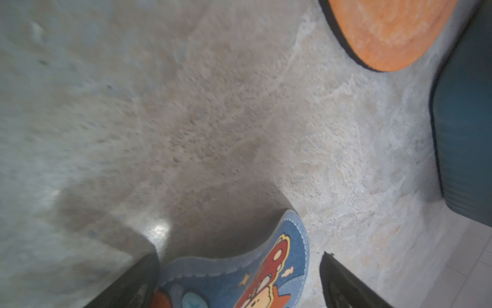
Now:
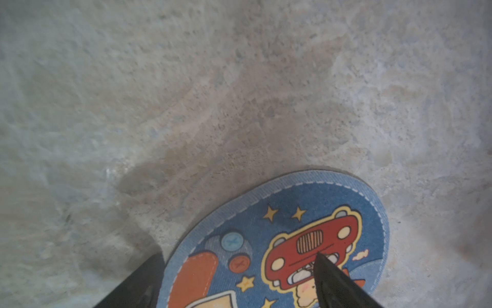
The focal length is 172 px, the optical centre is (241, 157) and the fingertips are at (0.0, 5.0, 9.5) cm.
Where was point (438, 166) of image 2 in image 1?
[339, 209]
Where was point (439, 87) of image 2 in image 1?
[332, 159]
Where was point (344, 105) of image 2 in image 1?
[267, 181]
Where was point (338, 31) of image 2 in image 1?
[257, 133]
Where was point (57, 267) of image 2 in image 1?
out of view
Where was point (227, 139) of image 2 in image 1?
[169, 224]
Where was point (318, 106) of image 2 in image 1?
[247, 186]
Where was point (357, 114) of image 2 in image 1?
[277, 186]
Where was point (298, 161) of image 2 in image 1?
[234, 228]
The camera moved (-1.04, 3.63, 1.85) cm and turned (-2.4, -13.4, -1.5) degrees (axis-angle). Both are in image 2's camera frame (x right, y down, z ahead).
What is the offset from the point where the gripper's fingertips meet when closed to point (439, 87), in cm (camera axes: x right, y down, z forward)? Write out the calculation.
Same point in image 1: (332, 159)
Lens distortion: small
With the camera's turn undone = (332, 159) rotated by (2.4, 13.4, 1.5) degrees = (392, 155)
Parallax in y = 155 − 87 = 68 px
Pixels from centre = 155 − 157 = -2 px
Depth = (focal length × move down − pixels from centre × move ahead) / parallax = (172 × 3.63 − (-2) × 1.85) / 68 = (624.36 − (-3.7)) / 68 = 628.06 / 68 = 9.2 cm
Right of the camera ≈ 10.6 cm
Down from the camera ≈ -3.5 cm
From the fingertips = (right, down, depth) − fingertips = (10.6, -3.5, 9.2) − (0.0, 5.0, 9.5) = (10.6, -8.5, -0.3) cm
Between the fingers? no
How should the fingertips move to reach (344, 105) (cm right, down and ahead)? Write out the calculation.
Same point in image 1: (267, 181)
Lens distortion: small
With the camera's turn undone = (267, 181) rotated by (2.4, 13.4, 1.5) degrees = (310, 176)
Parallax in y = 176 − 105 = 71 px
Pixels from centre = 176 − 157 = 19 px
Depth = (focal length × move down − pixels from centre × move ahead) / parallax = (172 × 3.63 − 19 × 1.85) / 71 = (624.36 − 35.15) / 71 = 589.21 / 71 = 8.3 cm
Right of the camera = (x − centre x) × depth / focal length = (344 − 241) × 8.3 / 172 = 5.0 cm
Down from the camera = (y − centre y) × depth / focal length = (105 − 157) × 8.3 / 172 = -2.5 cm
From the fingertips = (right, down, depth) − fingertips = (5.0, -2.5, 8.3) − (0.0, 5.0, 9.5) = (5.0, -7.5, -1.2) cm
Between the fingers? no
